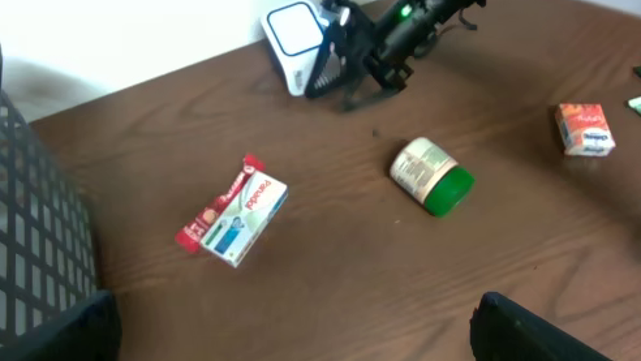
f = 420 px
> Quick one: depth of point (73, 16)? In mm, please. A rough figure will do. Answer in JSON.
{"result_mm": 561}
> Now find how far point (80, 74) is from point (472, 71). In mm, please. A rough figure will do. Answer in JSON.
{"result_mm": 619}
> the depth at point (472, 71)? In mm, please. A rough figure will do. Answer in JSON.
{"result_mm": 676}
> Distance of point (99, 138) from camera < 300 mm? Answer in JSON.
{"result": false}
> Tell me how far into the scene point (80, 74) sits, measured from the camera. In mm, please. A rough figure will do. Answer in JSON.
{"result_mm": 635}
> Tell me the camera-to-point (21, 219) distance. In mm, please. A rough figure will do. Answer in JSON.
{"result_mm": 327}
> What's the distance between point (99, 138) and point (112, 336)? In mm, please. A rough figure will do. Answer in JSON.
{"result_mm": 618}
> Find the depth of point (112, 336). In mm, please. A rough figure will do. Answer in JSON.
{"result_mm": 98}
